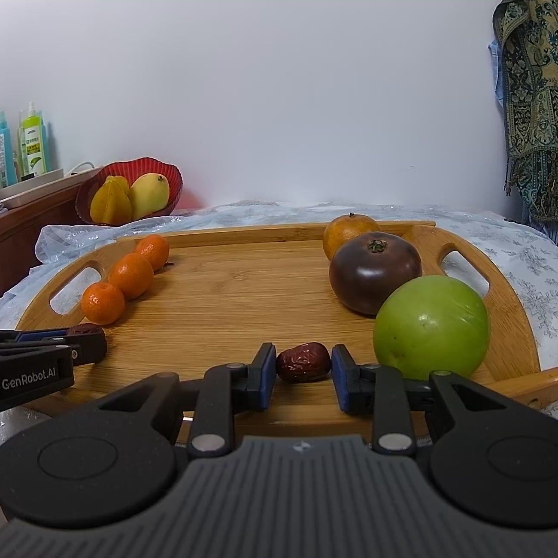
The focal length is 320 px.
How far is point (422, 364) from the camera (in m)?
0.129
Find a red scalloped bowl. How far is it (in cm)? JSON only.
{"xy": [131, 169], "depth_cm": 58.1}
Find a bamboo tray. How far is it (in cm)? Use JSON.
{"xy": [236, 289], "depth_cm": 26.1}
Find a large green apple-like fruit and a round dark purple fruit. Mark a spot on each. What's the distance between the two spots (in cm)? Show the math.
Large green apple-like fruit: pixel (432, 324), depth ~ 12.9 cm
Round dark purple fruit: pixel (372, 264), depth ~ 20.3 cm
Offset in the image plane ~ 3.0 cm
Depth offset = 20.3 - 12.9 = 7.4 cm
Total distance = sqrt(offset in the image plane**2 + depth offset**2) = sqrt(3.0**2 + 7.4**2) = 8.0 cm
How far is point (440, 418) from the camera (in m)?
0.074
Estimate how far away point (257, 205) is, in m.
0.640
